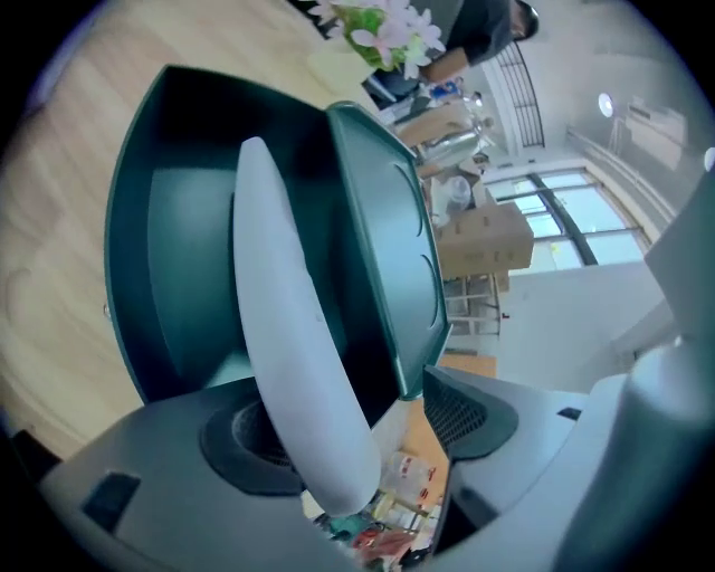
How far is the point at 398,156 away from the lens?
17.1 centimetres

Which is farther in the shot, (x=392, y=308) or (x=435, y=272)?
(x=435, y=272)

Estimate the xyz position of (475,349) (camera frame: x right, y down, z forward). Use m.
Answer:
(1.497, 0.814, 1.946)

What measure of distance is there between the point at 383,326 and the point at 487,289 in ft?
6.639

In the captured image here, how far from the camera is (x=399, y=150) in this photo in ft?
0.556

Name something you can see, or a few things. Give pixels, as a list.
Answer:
- white remote control [294, 336]
- tray [168, 257]

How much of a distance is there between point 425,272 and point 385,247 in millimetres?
79

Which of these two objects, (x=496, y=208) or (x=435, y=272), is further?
(x=496, y=208)

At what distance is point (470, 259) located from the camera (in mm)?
1424

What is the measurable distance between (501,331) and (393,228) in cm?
257.4

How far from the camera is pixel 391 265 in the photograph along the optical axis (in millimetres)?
134

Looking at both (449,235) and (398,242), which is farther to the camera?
(449,235)

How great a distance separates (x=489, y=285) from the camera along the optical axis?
5.175ft

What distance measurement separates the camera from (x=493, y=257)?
1.308 metres

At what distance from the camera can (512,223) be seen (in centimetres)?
114.9

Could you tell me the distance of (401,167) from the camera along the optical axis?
0.175m

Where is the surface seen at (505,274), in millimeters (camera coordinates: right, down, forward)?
(1789, -173, 1758)

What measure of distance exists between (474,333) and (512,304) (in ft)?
2.500
